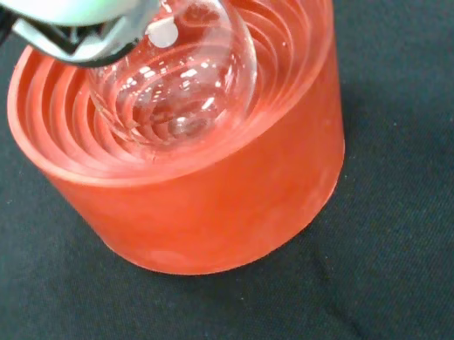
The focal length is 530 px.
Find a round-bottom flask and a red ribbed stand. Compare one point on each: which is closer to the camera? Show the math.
Round-bottom flask: pixel (179, 78), depth: about 14.7 cm
Red ribbed stand: pixel (196, 183), depth: about 12.7 cm
Comparison: 12.7 < 14.7
Closer: red ribbed stand
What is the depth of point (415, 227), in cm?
15.6
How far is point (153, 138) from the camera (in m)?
0.15
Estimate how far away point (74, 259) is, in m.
0.18
